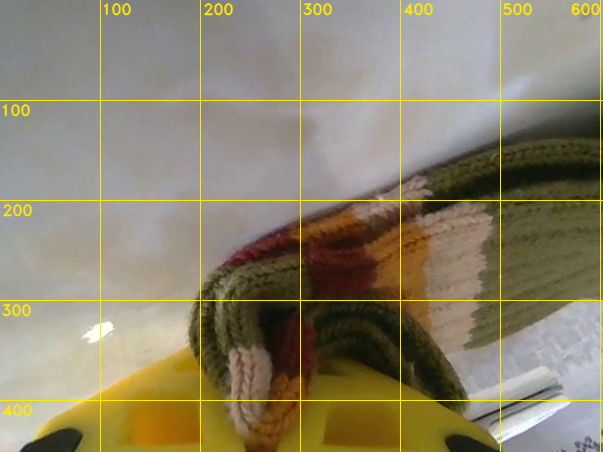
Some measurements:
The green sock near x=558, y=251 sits 5.4 centimetres from the gripper's fingertips.
